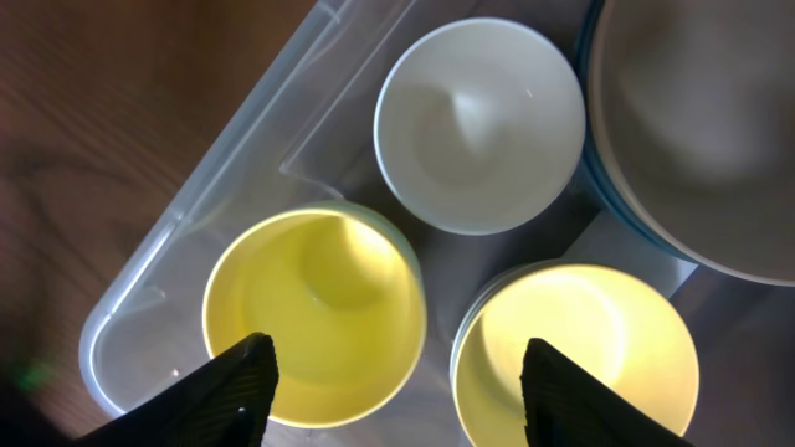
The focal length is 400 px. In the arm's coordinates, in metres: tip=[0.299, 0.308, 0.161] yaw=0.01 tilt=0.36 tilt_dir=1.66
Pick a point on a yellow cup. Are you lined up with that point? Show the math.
Yellow cup: at (316, 284)
Spot straight below the gripper: (403, 256)
Error right in the image ≈ -0.048 m
Error up in the image ≈ -0.011 m
Image right, in the arm's axes = (cos(yaw), sin(yaw)) = (cos(0.01), sin(0.01)) = (1.000, 0.010)
Image up, in the arm's axes = (-sin(yaw), cos(yaw)) = (-0.010, 1.000)
Move = error right × image right + error up × image up = -0.048 × (1.000, 0.010) + (-0.011) × (-0.010, 1.000) = (-0.048, -0.011) m
Goal = tip + move = (0.299, 0.308) + (-0.048, -0.011) = (0.251, 0.297) m
Length of the move = √((-0.048)² + (-0.011)²) = 0.049 m
Lined up (within 0.02 m)? 0.049 ≥ 0.02, so no
